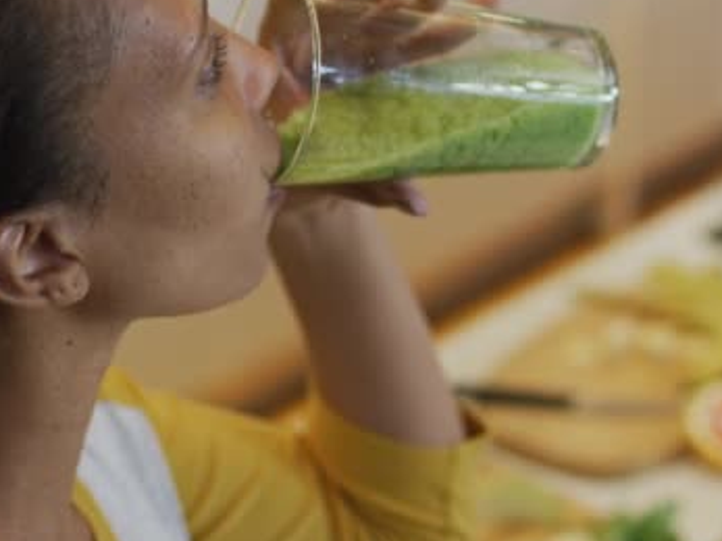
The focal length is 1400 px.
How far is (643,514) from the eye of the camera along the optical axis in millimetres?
1156

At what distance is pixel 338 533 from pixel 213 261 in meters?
0.35

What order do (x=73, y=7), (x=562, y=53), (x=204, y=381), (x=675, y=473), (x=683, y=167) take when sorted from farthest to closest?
1. (x=683, y=167)
2. (x=204, y=381)
3. (x=675, y=473)
4. (x=562, y=53)
5. (x=73, y=7)

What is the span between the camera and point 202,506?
899 mm

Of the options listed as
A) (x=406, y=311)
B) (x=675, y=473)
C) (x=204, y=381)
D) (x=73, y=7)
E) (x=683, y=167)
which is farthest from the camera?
(x=683, y=167)

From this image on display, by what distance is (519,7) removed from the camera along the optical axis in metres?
1.70

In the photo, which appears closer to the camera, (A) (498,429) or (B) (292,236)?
(B) (292,236)

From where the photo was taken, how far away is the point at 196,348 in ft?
4.90

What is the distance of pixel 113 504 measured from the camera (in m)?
0.81

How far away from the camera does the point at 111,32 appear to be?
0.59 m

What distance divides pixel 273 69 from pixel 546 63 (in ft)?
0.55

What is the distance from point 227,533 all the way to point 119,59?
405mm

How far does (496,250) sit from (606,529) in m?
0.79

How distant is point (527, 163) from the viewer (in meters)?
0.79

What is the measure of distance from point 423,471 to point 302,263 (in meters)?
0.17

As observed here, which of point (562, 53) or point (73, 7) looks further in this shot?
point (562, 53)

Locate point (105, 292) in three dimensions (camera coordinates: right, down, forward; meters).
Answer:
(-0.12, 0.01, 0.66)

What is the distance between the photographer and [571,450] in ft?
4.10

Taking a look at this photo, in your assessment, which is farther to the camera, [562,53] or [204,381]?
[204,381]

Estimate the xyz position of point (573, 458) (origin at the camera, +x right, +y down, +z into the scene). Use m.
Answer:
(0.19, 0.17, 1.24)

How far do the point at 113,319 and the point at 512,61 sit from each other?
0.26 meters

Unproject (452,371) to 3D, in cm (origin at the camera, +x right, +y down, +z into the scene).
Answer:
(9, 10, 140)

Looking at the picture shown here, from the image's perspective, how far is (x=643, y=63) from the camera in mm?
2008
